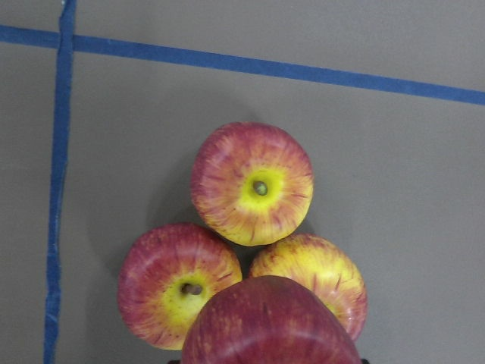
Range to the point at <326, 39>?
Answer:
approximately 9.4 in
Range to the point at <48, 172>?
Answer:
approximately 8.7 in
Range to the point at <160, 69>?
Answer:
approximately 8.8 in
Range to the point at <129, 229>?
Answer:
approximately 9.2 in
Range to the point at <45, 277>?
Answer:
approximately 9.0 in
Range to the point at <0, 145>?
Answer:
approximately 8.5 in
